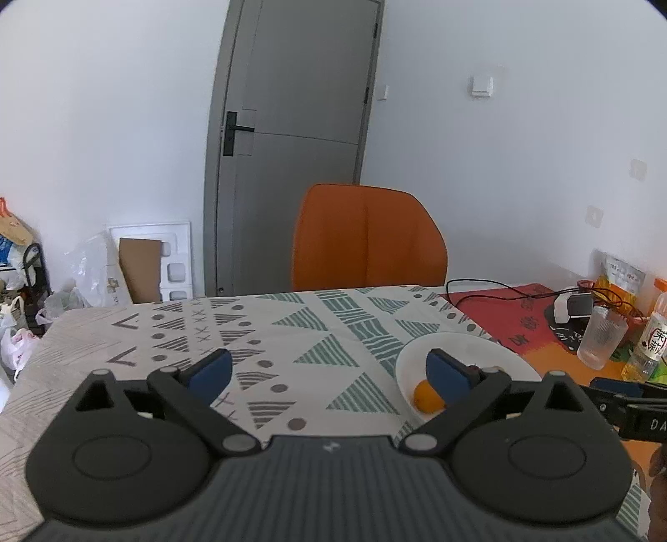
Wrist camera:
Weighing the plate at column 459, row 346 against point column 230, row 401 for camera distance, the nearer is point column 230, row 401.
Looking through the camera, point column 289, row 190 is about 164.6 cm away.
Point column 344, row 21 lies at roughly 132.2 cm from the camera.
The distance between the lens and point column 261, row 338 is 40.0 cm.
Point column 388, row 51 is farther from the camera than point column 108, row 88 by 36.1 cm.
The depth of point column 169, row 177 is 136.1 cm.
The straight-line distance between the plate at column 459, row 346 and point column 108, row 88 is 176.3 cm.
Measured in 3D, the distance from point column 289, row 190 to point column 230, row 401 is 149.3 cm.
